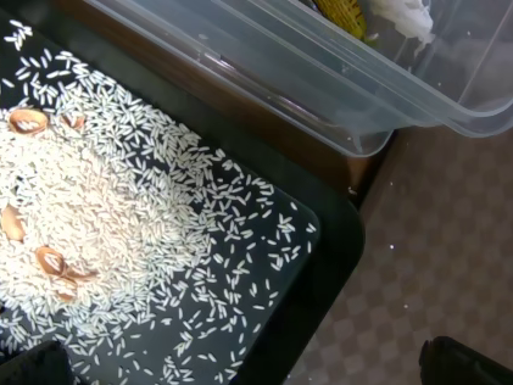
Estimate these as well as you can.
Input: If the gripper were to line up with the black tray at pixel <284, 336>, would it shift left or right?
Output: Right.
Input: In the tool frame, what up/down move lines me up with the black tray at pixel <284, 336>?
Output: 9.2cm down.
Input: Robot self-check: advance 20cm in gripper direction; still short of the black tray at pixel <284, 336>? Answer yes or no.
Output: No.
